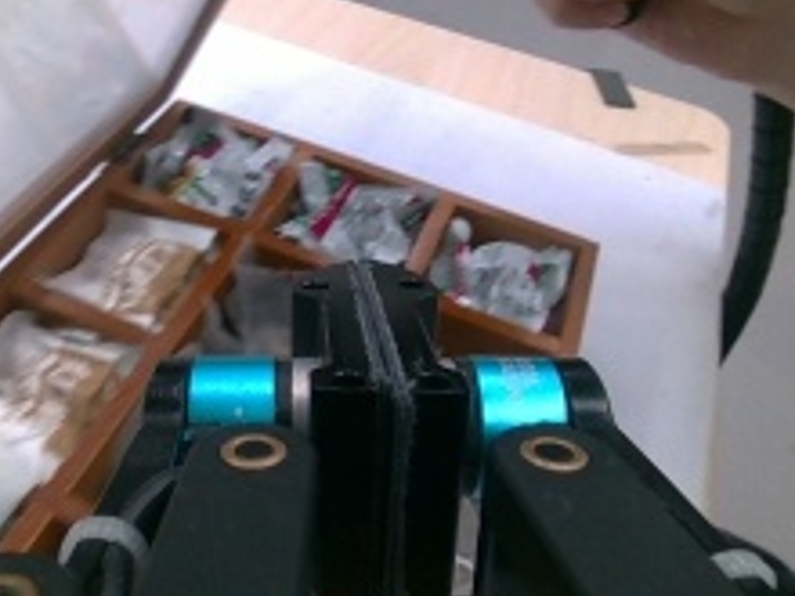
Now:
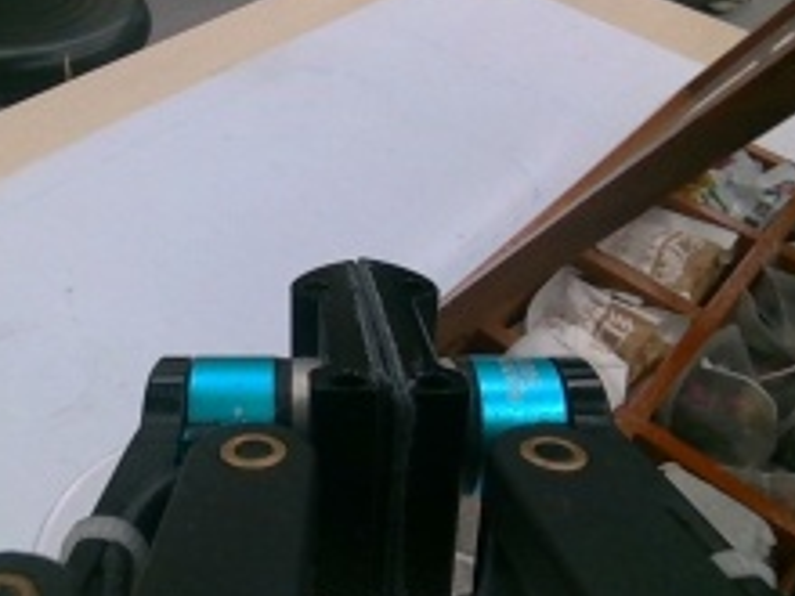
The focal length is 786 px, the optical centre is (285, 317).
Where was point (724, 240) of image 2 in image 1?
[200, 240]
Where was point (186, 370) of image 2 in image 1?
on the gripper
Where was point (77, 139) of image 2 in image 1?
out of view
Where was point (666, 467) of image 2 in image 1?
hidden
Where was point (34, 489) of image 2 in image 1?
out of view
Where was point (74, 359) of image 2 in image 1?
out of view
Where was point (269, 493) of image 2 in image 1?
on the gripper
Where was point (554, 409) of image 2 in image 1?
on the gripper
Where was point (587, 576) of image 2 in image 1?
on the gripper
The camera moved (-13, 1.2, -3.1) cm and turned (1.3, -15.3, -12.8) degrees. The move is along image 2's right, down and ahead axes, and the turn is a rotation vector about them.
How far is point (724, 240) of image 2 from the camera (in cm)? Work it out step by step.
In image 1: (200, 240)
Lens distortion: small
Corrected for the turn = (200, 240) rotated by (-1.3, 15.3, 12.8) degrees = (427, 264)
Disparity in x = 427 − 724 = -297 px
Pixels from centre = 427 − 285 = 142 px
Depth = (focal length × move right − pixels from centre × move ahead) ÷ disparity = (786 × (-13) − 142 × (-3.1)) ÷ (-297) = (-10218 − (-440.2)) ÷ (-297) = -9777.8 ÷ (-297) = 32.9 cm
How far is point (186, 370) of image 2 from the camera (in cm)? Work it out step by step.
In image 1: it moves with the camera, so can't triangulate
Estimated depth ≈ 9.4 cm
